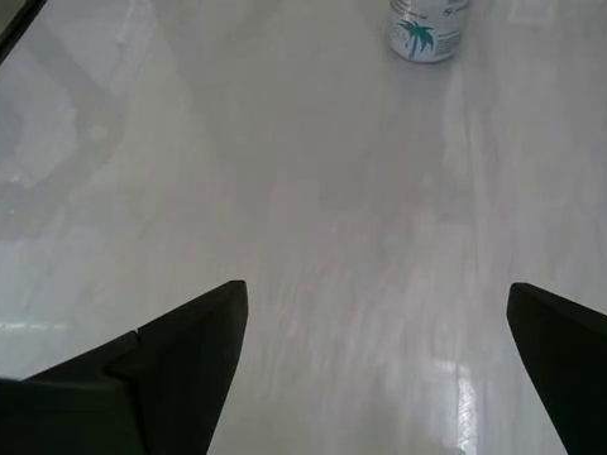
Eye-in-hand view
camera proximity the spot at pixel (x=264, y=271) vs the spot at pixel (x=61, y=38):
The spot at pixel (x=264, y=271)
line length the spot at pixel (x=61, y=38) to the spot at pixel (x=242, y=188):
22.5 centimeters
dist the spot at pixel (x=264, y=271) to the spot at pixel (x=340, y=413):
8.6 centimeters
the spot at pixel (x=264, y=187) depth estimate:
26.6 centimeters
point-to-point distance the spot at pixel (x=264, y=187)–the spot at pixel (x=391, y=279):
9.9 centimeters
the spot at pixel (x=242, y=188) distance from viewpoint:
26.6 centimeters
